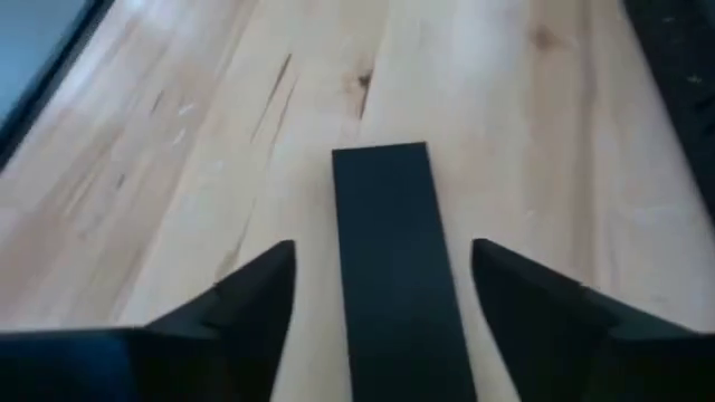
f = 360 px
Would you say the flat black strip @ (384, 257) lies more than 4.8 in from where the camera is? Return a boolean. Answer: True
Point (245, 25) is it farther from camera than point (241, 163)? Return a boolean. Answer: True
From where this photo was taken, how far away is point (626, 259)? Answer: About 6.8 in
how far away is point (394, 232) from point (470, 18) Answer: About 6.2 in
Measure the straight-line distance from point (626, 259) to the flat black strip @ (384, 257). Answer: About 4.6 in
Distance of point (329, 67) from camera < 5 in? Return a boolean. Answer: False
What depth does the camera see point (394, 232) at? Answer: About 6.5 in
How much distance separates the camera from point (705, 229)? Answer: About 7.0 in
